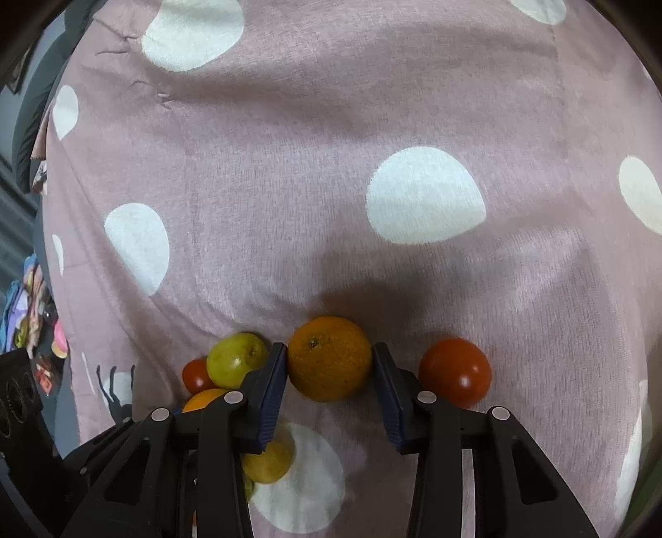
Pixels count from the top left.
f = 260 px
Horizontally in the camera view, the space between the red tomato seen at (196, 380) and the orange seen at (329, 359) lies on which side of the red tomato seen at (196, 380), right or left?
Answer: right
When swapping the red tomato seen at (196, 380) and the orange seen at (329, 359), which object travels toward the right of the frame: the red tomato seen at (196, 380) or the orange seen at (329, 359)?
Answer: the red tomato
